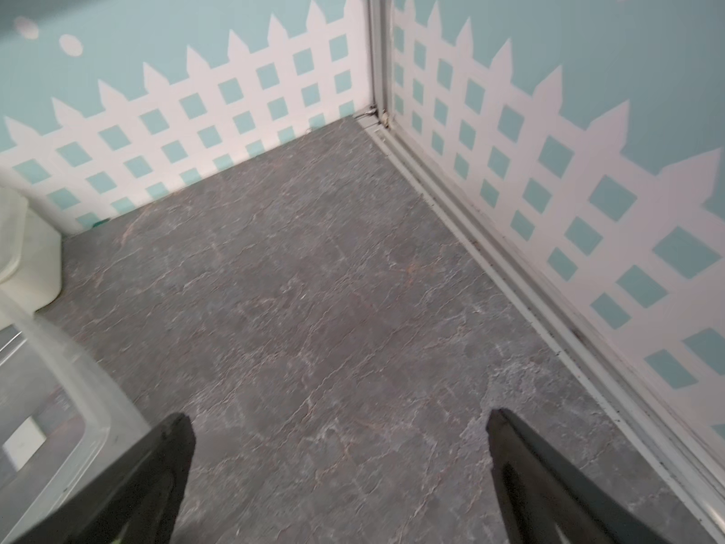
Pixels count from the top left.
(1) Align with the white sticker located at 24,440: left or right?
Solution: left
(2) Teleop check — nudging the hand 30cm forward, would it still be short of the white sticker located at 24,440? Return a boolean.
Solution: false
